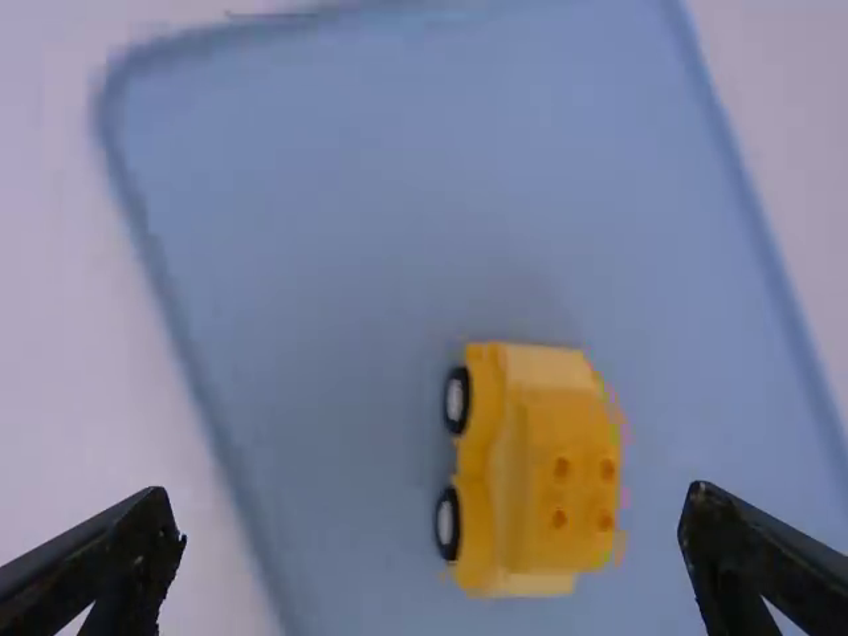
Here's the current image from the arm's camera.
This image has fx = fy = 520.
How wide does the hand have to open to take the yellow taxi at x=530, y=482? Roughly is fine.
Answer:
6 cm
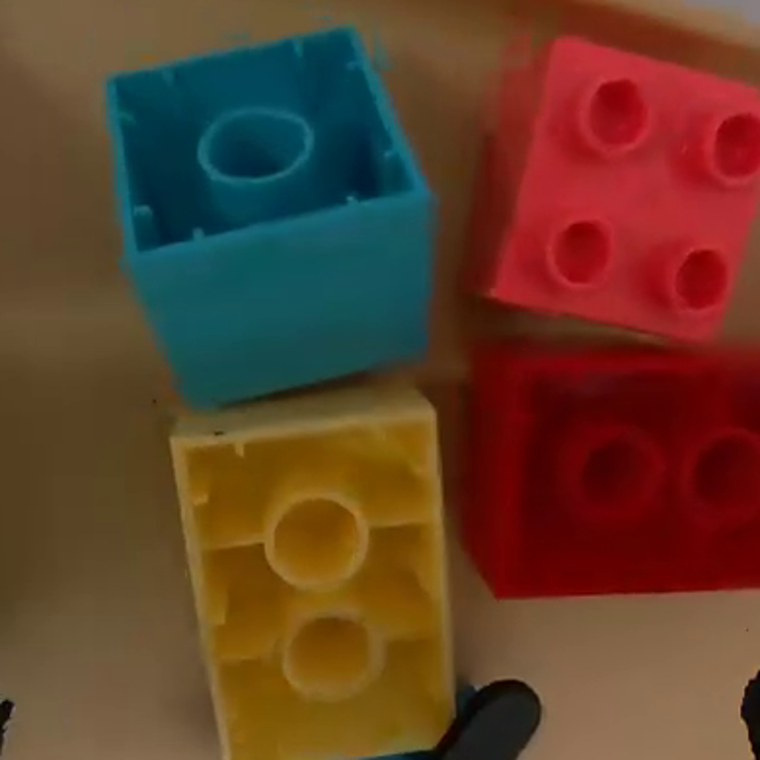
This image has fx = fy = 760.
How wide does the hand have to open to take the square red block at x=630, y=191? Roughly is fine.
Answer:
4 cm
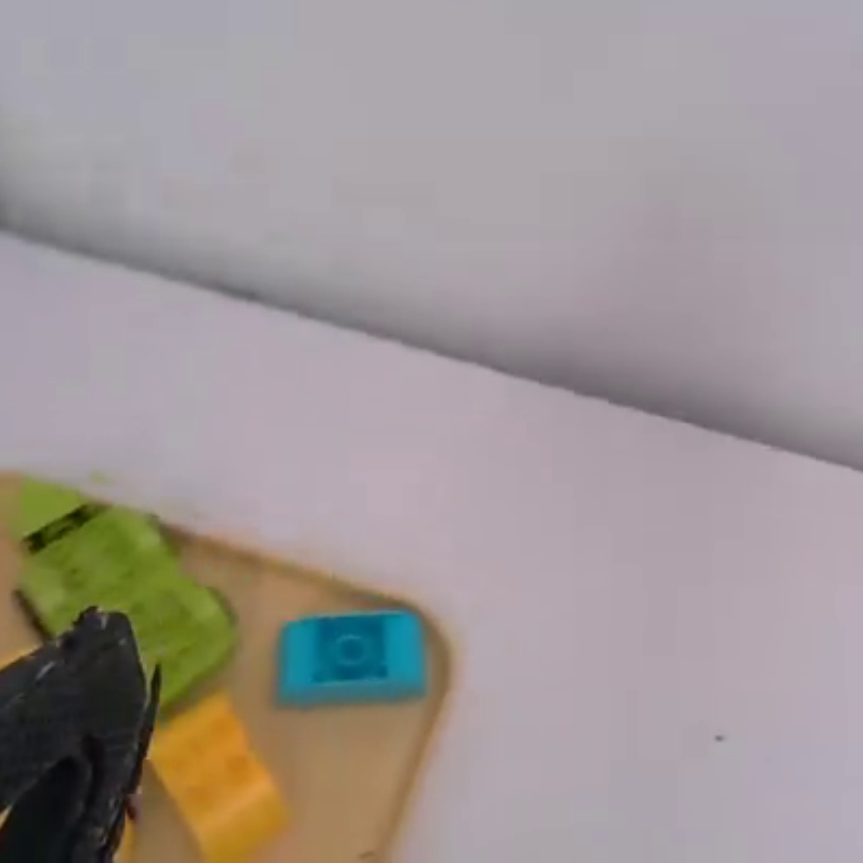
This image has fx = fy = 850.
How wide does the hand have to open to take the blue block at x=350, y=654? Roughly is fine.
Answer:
4 cm
